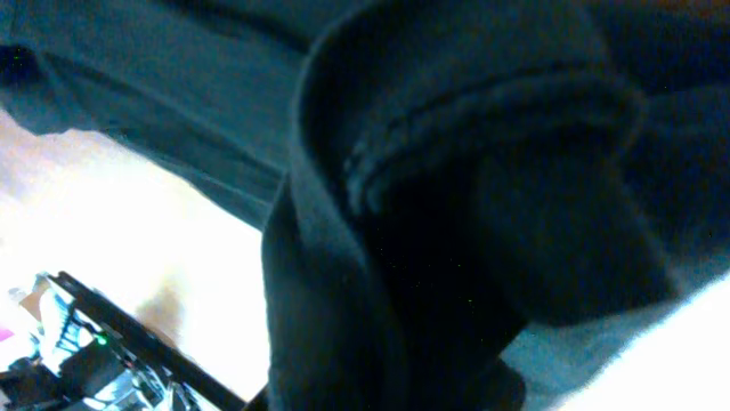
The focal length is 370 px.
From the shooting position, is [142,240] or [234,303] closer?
[234,303]

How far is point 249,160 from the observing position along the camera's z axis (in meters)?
0.15

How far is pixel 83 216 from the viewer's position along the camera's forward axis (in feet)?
1.18

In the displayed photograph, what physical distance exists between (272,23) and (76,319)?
0.61 m

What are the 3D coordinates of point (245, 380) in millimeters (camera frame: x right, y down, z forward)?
(-111, 169, 353)

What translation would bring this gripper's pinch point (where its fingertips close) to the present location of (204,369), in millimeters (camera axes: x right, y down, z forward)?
(-179, 153, 324)

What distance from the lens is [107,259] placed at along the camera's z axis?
39.8 centimetres

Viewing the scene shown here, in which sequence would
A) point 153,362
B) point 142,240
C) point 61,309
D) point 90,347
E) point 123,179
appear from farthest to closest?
point 61,309 → point 90,347 → point 153,362 → point 142,240 → point 123,179

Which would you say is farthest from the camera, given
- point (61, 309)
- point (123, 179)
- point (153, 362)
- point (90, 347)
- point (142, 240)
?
point (61, 309)

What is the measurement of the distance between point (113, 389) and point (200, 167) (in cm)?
47.1

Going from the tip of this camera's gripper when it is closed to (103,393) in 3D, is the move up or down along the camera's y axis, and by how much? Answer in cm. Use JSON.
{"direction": "down", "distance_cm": 20.8}

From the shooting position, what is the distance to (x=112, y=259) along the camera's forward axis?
0.39m

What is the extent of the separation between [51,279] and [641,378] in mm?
780

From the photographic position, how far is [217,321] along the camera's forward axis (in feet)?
1.01

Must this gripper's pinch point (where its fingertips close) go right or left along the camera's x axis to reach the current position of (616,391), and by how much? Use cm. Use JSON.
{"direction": "right", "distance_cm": 8.6}

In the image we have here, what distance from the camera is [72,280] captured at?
57.2cm

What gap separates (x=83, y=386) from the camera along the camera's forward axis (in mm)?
455

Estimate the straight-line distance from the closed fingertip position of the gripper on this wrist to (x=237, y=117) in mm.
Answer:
95

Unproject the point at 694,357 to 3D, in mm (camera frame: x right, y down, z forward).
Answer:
(94, 43, 104)

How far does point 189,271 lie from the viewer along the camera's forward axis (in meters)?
0.28

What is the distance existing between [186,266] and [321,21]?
23.2 centimetres

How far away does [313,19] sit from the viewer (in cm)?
11.3

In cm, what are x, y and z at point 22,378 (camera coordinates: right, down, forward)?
(-38.8, 19.9, 42.1)

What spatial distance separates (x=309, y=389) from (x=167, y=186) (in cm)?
20.7

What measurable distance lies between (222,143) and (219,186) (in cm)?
2.4

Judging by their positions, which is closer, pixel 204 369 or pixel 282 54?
pixel 282 54

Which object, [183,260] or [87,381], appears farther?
[87,381]
